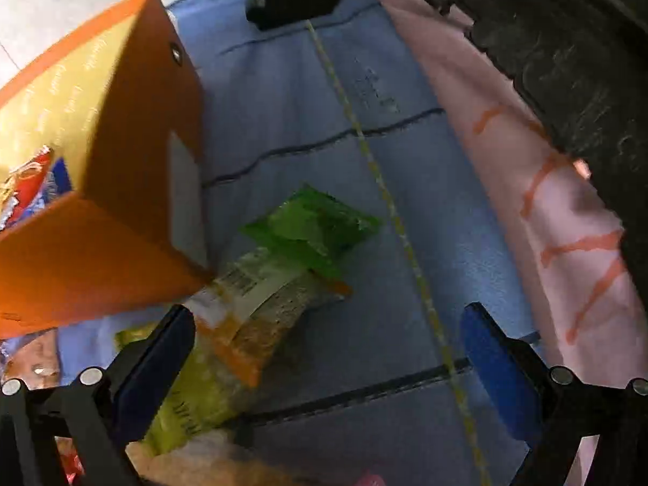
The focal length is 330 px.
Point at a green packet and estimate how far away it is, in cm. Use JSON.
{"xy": [311, 229], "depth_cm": 17.3}
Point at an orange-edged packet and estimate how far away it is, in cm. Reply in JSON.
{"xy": [252, 304], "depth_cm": 15.7}
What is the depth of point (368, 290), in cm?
18.0
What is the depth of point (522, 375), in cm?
6.5
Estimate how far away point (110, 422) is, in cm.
5.2
